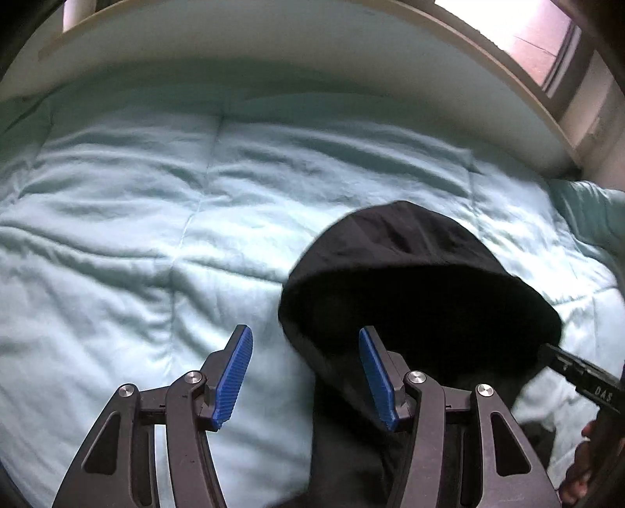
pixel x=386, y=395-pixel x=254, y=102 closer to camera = pixel x=386, y=395
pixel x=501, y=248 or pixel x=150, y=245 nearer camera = pixel x=150, y=245
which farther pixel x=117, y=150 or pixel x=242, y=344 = pixel x=117, y=150
